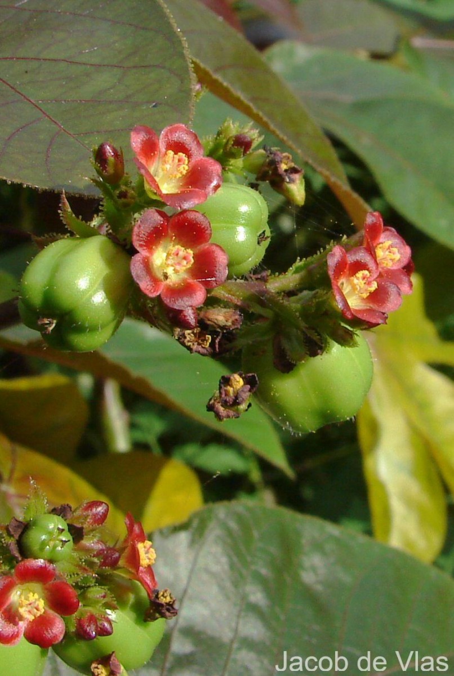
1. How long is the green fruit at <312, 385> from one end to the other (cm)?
1.1 centimetres
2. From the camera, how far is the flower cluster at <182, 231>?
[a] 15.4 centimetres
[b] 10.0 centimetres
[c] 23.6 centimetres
[b]
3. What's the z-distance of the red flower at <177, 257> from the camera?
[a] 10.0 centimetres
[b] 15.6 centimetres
[a]
